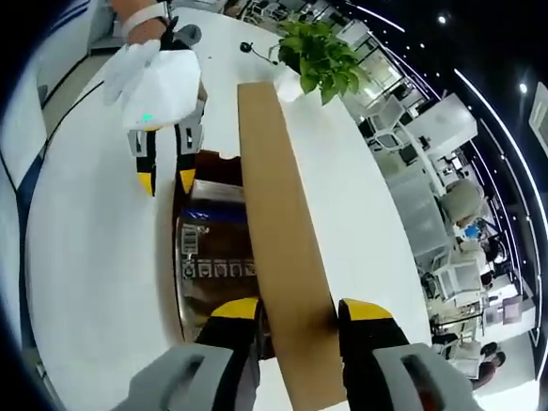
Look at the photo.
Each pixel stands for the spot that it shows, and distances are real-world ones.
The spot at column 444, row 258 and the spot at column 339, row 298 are 2193 millimeters apart.
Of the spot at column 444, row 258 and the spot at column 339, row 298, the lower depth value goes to the spot at column 339, row 298.
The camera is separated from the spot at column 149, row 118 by 122 millimeters.
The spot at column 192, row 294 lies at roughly 208 millimeters from the camera.
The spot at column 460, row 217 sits 1577 millimeters from the camera.
